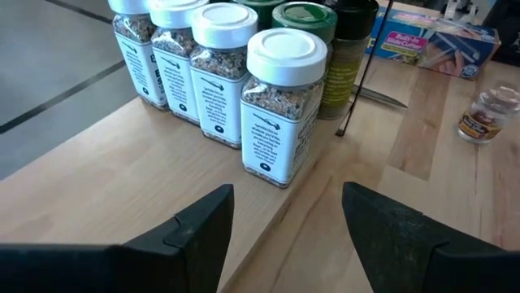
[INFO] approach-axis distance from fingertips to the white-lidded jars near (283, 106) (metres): 0.057
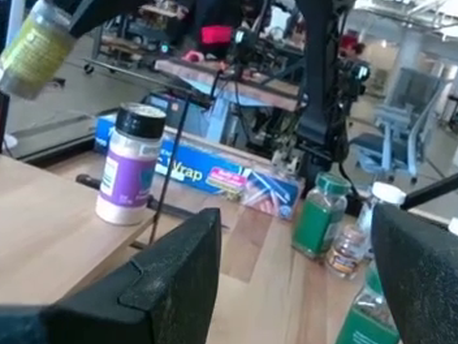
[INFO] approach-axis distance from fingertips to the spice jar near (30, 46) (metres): 0.263
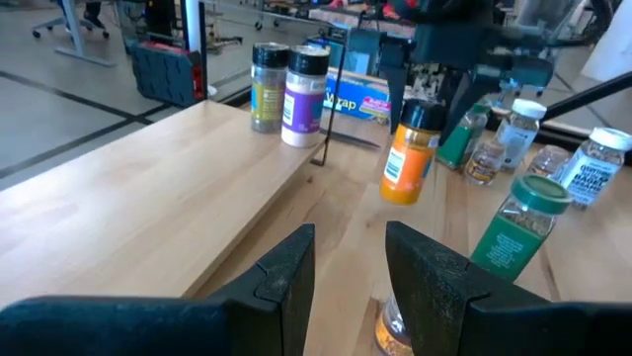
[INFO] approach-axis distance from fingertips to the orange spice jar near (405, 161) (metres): 0.225
